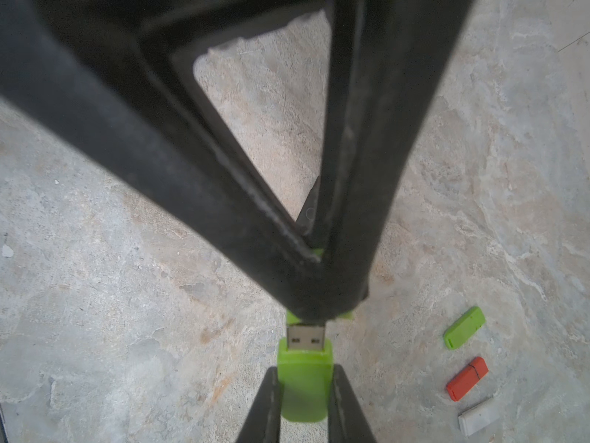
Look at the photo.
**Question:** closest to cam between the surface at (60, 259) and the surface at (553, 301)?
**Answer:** the surface at (60, 259)

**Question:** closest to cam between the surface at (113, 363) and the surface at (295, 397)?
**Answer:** the surface at (295, 397)

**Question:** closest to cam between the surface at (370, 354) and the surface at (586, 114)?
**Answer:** the surface at (370, 354)

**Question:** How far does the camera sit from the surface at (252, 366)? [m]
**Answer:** 0.215 meters

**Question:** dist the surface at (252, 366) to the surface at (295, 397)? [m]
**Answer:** 0.153 meters

